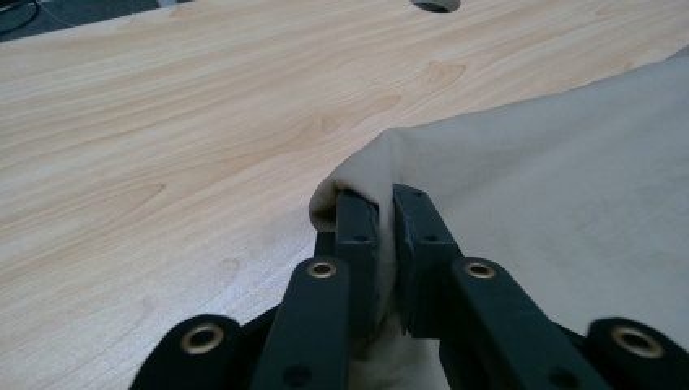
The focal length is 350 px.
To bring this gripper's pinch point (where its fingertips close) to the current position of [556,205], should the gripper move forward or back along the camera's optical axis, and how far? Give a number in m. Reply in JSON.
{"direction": "forward", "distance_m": 0.060}

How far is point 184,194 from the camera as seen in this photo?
19.4cm

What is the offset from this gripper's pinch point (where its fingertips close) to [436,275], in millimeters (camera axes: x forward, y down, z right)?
(-36, 11, 10)

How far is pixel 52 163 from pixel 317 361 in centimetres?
22.4

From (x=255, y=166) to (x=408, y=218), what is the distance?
14.1 cm

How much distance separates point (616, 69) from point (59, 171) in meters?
0.405

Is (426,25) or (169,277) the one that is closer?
(169,277)

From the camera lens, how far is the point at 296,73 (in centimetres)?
25.5

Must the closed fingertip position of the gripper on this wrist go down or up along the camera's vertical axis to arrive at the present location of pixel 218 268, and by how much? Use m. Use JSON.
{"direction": "down", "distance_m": 0.030}

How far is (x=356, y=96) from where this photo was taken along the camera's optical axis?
246 millimetres

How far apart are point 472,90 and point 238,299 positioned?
0.704 feet

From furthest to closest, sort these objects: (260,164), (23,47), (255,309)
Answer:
(23,47) > (260,164) > (255,309)

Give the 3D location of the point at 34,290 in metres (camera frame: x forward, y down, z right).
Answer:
(0.161, 0.044, -0.142)

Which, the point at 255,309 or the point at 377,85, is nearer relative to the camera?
the point at 255,309

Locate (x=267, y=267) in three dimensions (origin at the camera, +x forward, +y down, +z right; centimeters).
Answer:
(17.5, 3.6, -3.8)

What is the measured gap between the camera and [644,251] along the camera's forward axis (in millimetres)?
174

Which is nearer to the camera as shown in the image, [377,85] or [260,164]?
[260,164]

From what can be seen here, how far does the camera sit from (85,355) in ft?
0.486

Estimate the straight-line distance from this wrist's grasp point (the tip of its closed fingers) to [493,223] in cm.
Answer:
7.9

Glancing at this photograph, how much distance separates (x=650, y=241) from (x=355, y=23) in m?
0.252

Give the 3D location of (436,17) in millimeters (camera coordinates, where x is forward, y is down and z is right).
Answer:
(310, -157, 83)

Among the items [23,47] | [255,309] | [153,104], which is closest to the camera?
[255,309]

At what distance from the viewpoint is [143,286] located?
165 millimetres

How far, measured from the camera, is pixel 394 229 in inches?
3.61

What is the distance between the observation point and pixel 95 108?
22.4 cm

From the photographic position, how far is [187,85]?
0.791 ft

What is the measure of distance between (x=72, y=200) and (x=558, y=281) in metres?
0.249
